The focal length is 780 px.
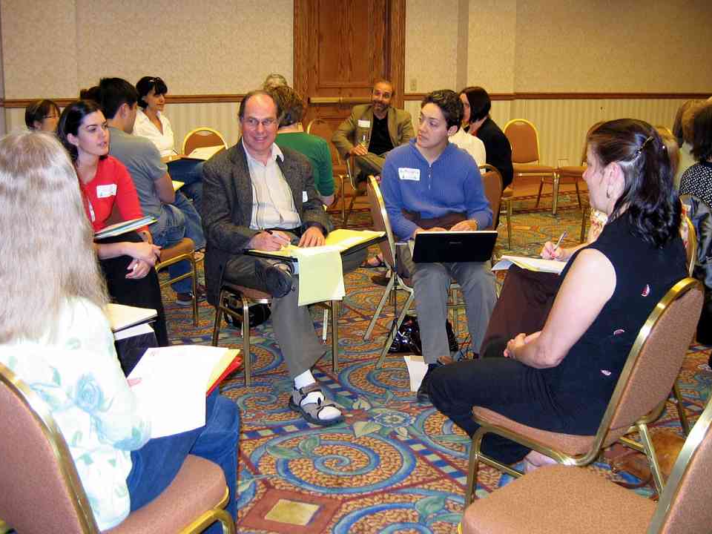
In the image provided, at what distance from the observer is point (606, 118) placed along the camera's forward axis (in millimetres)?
10260

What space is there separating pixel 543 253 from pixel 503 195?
336cm

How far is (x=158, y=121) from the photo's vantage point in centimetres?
621

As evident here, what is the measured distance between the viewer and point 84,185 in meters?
3.56

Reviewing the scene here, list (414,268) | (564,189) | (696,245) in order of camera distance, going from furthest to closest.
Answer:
(564,189) → (414,268) → (696,245)

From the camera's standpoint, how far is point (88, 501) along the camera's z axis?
60.2 inches

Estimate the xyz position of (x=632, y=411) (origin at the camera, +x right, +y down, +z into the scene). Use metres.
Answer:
(0.71, 0.37, 1.99)

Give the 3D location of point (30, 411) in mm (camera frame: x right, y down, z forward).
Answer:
(-587, 261, 1423)

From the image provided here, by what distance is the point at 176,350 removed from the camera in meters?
2.04

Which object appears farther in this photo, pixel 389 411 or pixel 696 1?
pixel 696 1

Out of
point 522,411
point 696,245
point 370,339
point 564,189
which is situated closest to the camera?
point 522,411

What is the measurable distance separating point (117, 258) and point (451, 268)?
1.53 metres

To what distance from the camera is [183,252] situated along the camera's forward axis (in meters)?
4.43

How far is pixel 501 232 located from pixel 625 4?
4794mm

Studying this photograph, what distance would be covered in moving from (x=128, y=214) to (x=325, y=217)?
939 mm

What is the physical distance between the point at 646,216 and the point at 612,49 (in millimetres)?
8936

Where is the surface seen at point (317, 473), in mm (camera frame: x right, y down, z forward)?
(-142, 768, 2915)

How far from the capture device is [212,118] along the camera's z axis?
791 cm

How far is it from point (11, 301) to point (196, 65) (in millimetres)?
6566

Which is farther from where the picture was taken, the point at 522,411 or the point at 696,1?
the point at 696,1

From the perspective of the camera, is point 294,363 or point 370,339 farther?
point 370,339

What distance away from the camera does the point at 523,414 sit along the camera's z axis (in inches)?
86.9

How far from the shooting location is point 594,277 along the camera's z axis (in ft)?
6.58
